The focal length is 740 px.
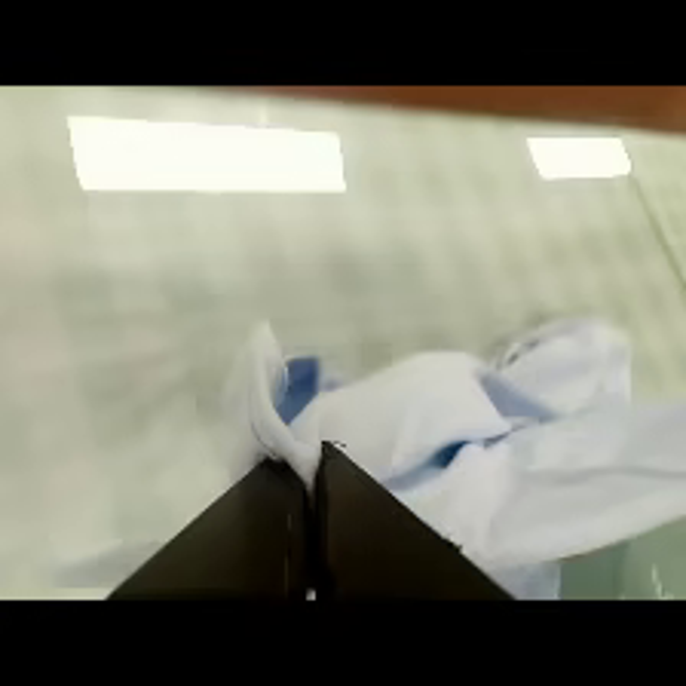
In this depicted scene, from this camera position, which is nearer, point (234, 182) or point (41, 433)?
point (41, 433)

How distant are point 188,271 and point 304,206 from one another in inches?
5.59

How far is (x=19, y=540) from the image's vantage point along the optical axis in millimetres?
416

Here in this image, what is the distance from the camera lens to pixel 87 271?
1.640 ft

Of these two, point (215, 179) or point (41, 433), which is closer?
point (41, 433)

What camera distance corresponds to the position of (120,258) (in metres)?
0.517

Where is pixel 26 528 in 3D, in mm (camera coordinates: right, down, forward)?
(-168, 99, 421)

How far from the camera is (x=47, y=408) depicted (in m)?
0.453

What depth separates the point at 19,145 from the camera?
1.669 ft

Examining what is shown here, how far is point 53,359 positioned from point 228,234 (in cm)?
17.9

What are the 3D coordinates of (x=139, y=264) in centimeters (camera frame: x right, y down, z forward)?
(-12.8, -6.4, 52.4)

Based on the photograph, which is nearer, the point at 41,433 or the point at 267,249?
the point at 41,433

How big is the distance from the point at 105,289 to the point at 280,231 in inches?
6.55

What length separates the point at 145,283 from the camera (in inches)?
20.48

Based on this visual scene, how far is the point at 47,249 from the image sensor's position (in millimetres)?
490

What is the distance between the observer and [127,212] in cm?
53.5

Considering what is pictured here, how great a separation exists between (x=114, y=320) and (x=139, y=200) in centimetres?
10.2

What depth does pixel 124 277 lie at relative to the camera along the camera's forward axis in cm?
51.3

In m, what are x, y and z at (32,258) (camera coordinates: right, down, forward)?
(-0.188, -0.063, 0.482)

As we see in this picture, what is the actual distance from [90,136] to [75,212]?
0.072 metres

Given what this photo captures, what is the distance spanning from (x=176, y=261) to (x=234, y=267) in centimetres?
4.8
